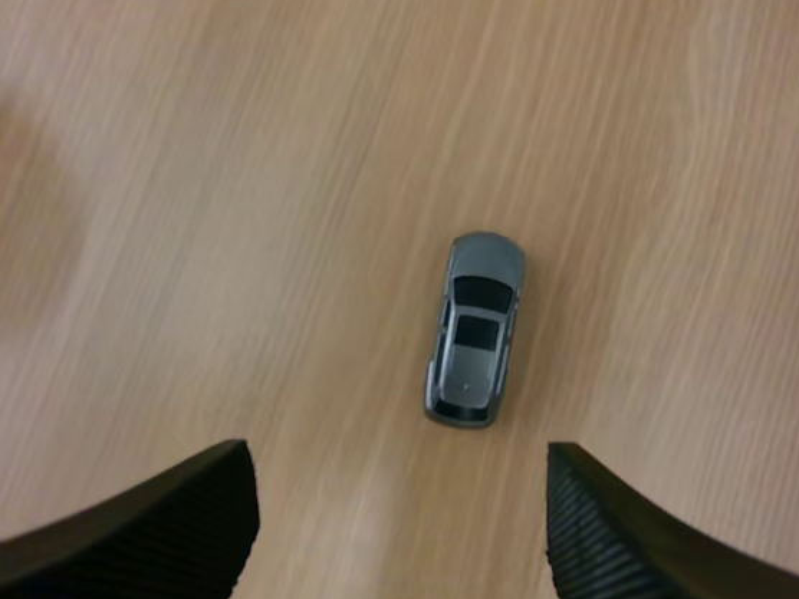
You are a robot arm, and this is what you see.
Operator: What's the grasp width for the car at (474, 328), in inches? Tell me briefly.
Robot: Best guess: 0.9 inches.
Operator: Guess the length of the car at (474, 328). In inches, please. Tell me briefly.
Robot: Around 2.6 inches long.
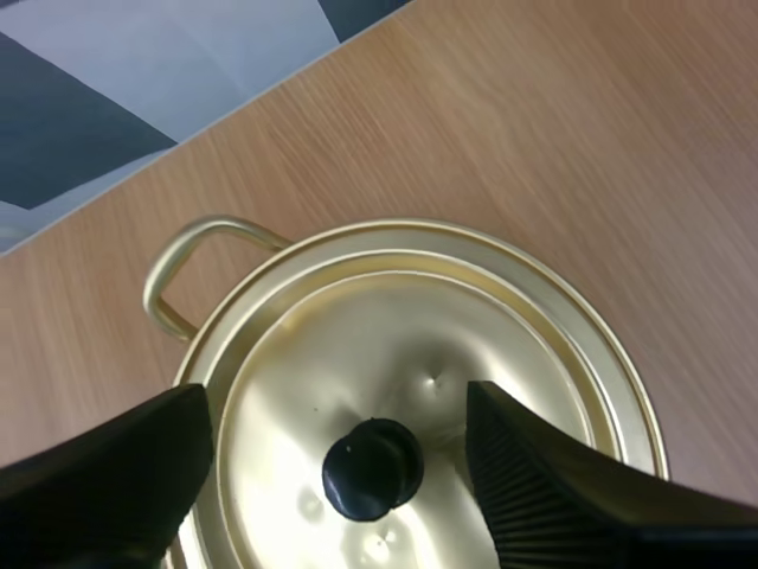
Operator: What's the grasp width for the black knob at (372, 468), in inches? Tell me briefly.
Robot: Best guess: 1.2 inches.
